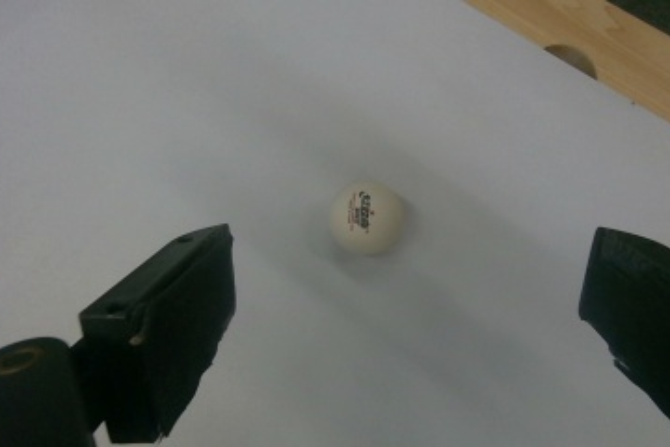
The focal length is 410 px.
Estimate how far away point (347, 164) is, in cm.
25.2
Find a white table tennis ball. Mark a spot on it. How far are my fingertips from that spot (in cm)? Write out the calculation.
Where the fingertips would meet: at (397, 246), depth ≈ 11.2 cm
White table tennis ball: at (367, 209), depth ≈ 20.2 cm
Ahead = object depth − fingertip depth = 20.2 − 11.2 = 9.0 cm
Right of the fingertips ≈ -0.8 cm
Down from the fingertips ≈ -1.3 cm
Distance = √(ahead² + right² + down²) = √(9.0² + (-0.8)² + (-1.3)²) = 9.1 cm
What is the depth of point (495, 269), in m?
0.241
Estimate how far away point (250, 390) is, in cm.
21.1
